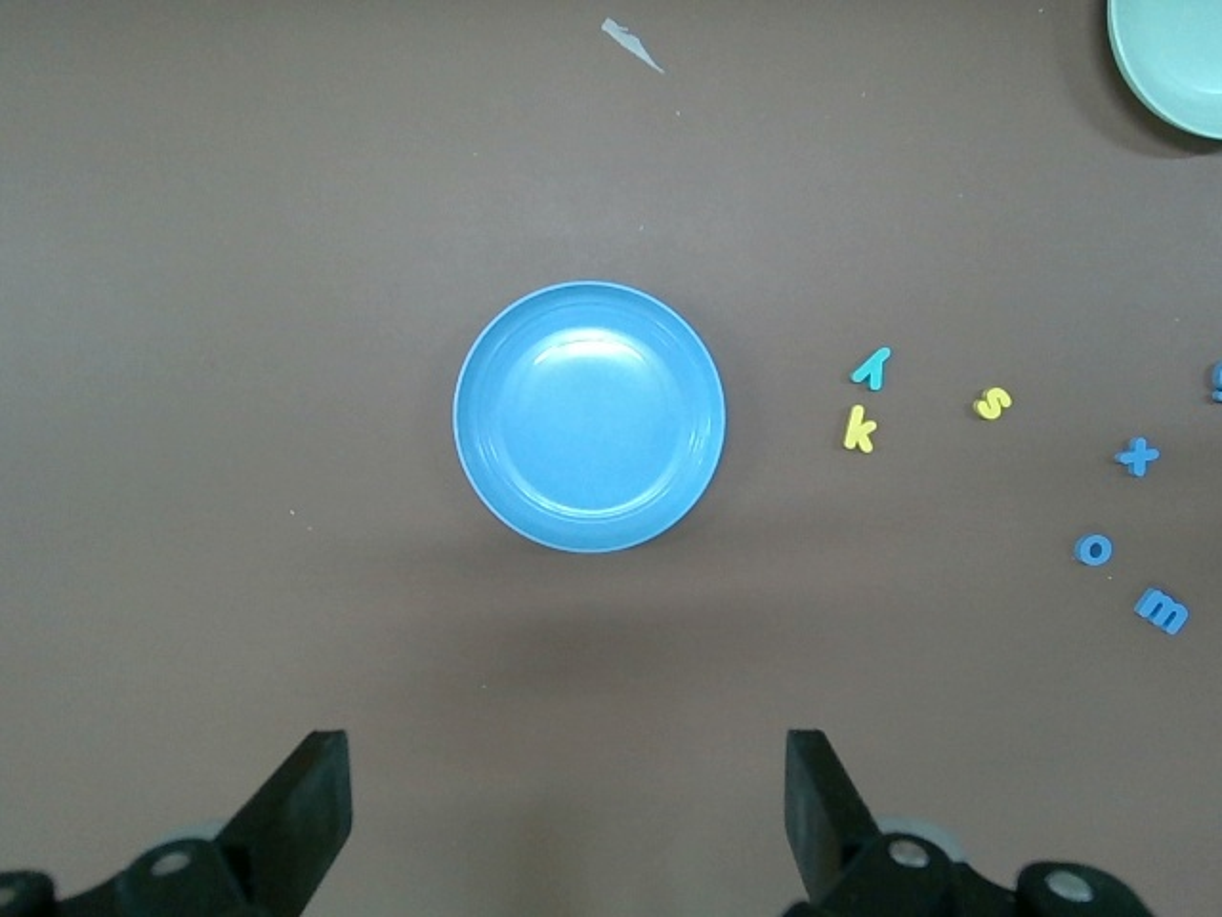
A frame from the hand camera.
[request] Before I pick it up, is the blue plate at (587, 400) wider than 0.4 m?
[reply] no
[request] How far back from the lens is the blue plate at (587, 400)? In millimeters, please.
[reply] 555 mm
